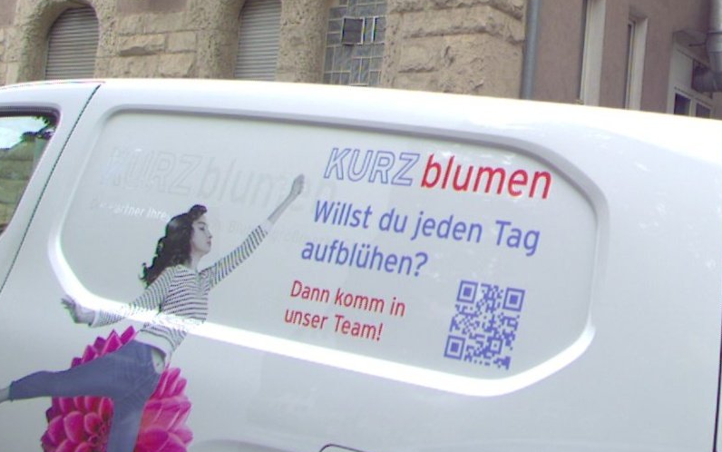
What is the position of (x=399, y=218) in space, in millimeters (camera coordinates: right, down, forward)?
(86, -15, 1876)

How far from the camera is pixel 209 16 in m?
10.2

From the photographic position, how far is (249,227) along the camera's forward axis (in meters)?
2.22

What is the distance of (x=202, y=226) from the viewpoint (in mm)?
2305

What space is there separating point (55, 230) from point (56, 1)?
33.9ft

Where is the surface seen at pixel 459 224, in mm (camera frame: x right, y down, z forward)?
(208, -2, 1859)

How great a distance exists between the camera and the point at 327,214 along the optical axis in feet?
6.84

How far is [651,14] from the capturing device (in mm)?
9659

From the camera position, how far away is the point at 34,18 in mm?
12684

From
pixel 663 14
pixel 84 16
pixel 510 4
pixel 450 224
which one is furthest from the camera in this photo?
pixel 84 16

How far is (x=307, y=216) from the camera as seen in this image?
2129 mm

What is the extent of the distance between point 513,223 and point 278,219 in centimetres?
67

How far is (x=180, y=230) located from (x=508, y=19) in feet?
19.2

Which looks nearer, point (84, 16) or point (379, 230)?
point (379, 230)

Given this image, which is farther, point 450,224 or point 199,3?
point 199,3

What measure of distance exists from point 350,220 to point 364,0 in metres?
7.12

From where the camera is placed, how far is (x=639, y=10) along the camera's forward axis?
9457mm

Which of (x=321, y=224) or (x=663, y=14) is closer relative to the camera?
(x=321, y=224)

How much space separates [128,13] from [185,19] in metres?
1.07

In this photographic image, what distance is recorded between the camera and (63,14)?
41.5ft

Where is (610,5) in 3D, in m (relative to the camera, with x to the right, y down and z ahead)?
(2.58, -2.20, 8.96)

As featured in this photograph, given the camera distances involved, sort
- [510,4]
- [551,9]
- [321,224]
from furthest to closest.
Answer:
1. [551,9]
2. [510,4]
3. [321,224]

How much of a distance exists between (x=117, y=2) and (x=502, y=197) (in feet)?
34.0
